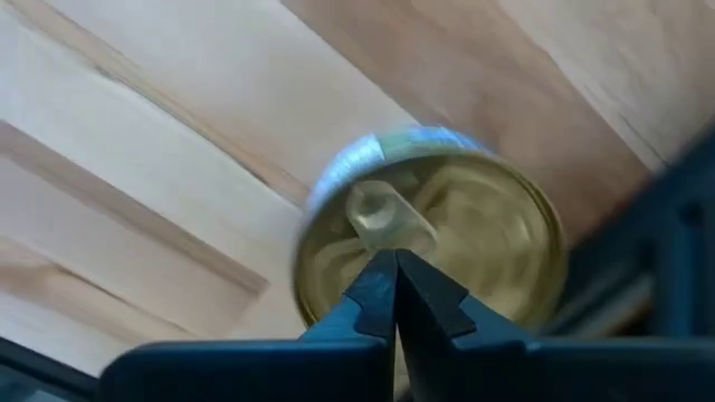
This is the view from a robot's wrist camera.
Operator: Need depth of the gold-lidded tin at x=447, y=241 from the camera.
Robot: 0.127m
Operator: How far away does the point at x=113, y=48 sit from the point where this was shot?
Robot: 0.115m
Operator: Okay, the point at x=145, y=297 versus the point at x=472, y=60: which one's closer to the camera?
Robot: The point at x=472, y=60
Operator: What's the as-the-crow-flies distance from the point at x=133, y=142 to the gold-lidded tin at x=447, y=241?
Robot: 0.116m
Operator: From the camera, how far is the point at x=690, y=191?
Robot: 0.132m
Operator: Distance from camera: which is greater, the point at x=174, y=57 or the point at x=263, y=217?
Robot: The point at x=263, y=217
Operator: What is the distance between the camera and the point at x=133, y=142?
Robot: 0.128m
